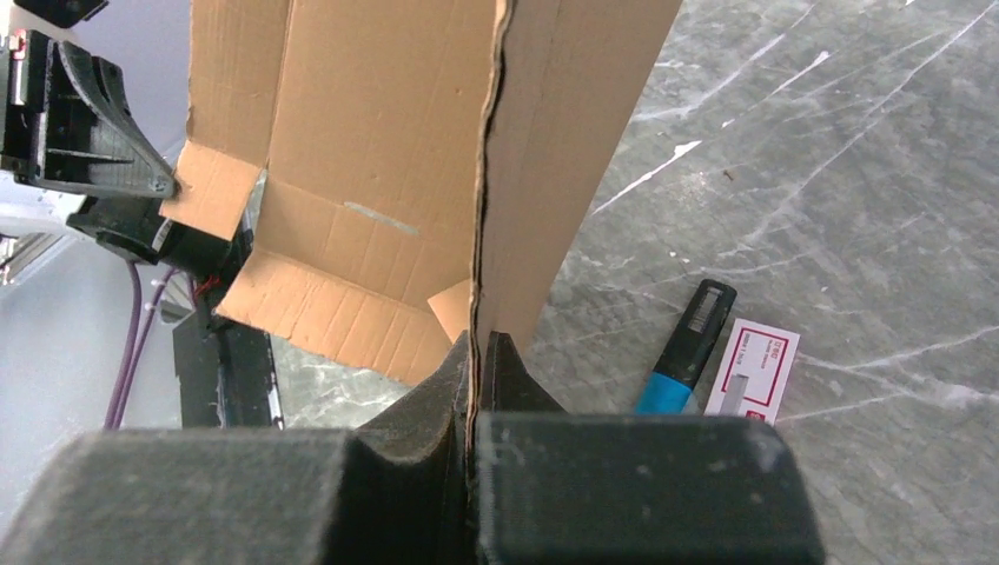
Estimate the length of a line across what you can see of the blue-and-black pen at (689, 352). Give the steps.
Actual span ~ 2.5 cm
Edge pixels: (668, 342), (706, 361)
Span in pixels = sqrt((706 - 668)**2 + (361 - 342)**2) = 42 px
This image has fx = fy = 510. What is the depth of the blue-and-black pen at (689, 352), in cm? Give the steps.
Distance = focal length * actual span / span in pixels = 510 * 2.5 / 42 = 30.4 cm
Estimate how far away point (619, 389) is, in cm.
34.8
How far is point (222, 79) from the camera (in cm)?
33.6
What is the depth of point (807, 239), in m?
0.34
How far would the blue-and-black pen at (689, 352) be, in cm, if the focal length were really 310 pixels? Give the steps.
Distance = focal length * actual span / span in pixels = 310 * 2.5 / 42 = 18.5 cm
